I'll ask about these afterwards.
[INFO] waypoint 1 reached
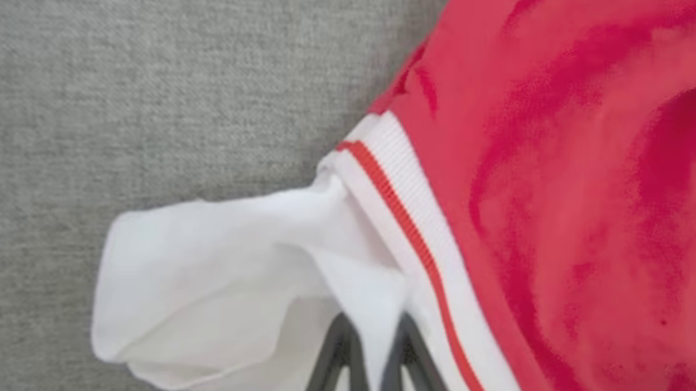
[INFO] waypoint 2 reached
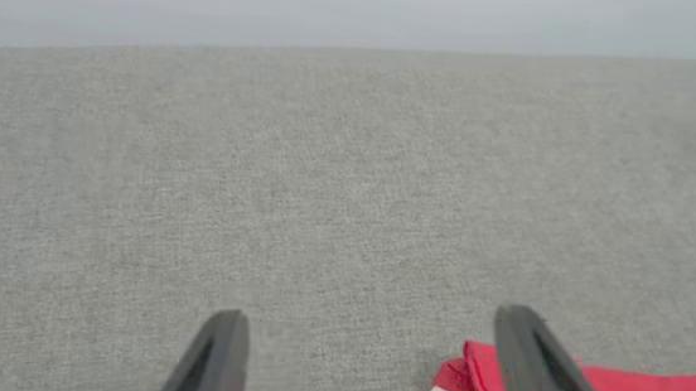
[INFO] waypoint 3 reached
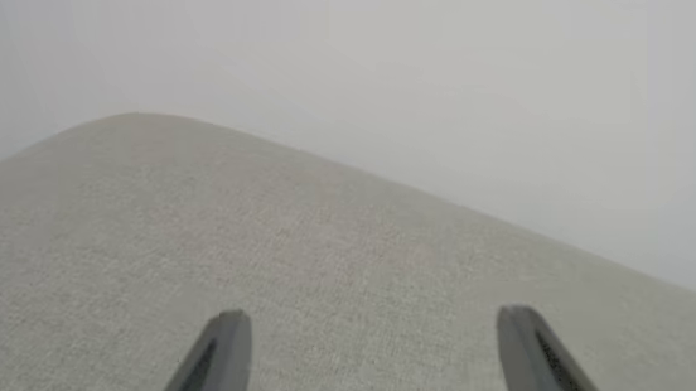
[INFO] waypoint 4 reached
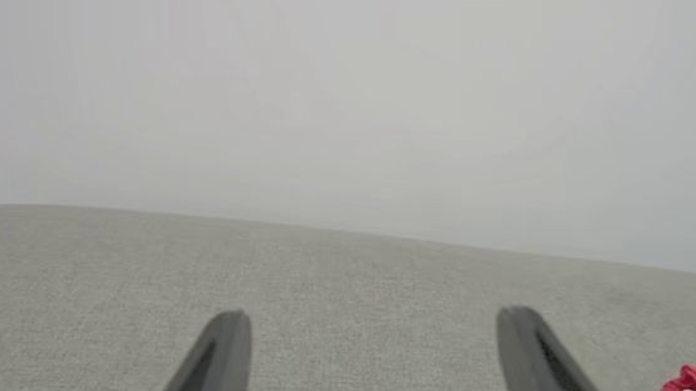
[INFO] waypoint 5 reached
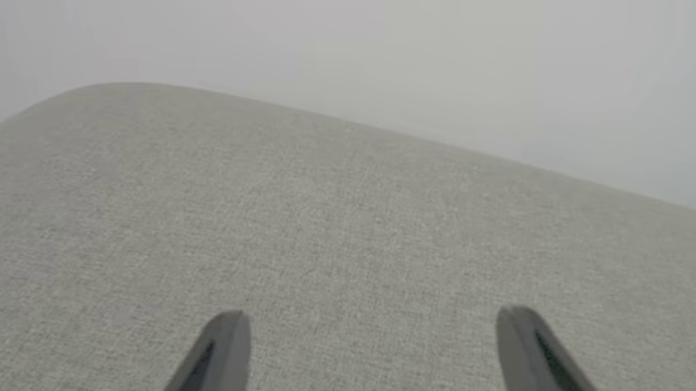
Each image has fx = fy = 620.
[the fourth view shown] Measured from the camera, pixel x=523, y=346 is 9 cm away.
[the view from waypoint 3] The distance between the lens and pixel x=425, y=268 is 40 cm.
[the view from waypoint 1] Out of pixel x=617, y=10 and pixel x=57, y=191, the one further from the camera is pixel x=617, y=10.
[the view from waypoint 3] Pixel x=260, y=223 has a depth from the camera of 41 cm.
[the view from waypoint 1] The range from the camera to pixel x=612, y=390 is 16 cm.
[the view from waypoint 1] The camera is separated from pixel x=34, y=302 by 13 cm.
